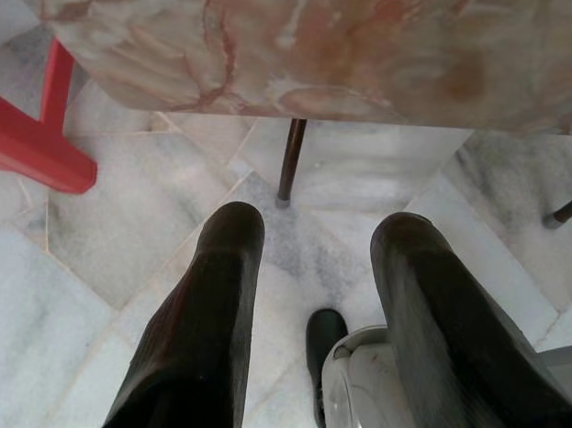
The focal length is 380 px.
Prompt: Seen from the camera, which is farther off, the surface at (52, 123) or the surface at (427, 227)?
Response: the surface at (52, 123)

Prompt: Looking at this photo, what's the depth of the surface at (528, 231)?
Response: 0.668 m

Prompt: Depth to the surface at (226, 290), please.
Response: 0.068 m

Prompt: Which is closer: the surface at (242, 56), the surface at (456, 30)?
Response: the surface at (456, 30)

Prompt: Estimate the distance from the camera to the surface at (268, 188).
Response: 0.675 m

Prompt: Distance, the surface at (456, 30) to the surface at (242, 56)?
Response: 0.172 m

